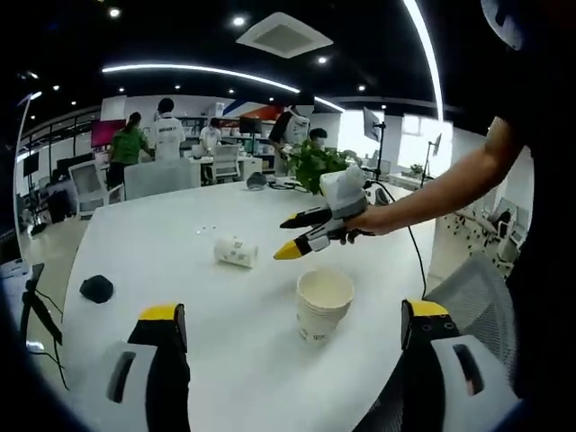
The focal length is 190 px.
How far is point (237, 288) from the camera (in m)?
0.348
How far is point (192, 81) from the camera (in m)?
3.385
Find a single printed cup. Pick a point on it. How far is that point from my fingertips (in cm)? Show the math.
Where the fingertips would meet: at (288, 288), depth ≈ 12.4 cm
Single printed cup: at (236, 251), depth ≈ 39.1 cm
Ahead = object depth − fingertip depth = 39.1 − 12.4 = 26.7 cm
Right of the fingertips ≈ -11.8 cm
Down from the fingertips ≈ 2.8 cm
Distance = √(ahead² + right² + down²) = √(26.7² + (-11.8)² + 2.8²) = 29.3 cm
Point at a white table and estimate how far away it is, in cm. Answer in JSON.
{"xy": [180, 243], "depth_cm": 46.8}
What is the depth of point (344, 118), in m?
5.572
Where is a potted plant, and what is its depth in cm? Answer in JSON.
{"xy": [319, 165], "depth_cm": 80.8}
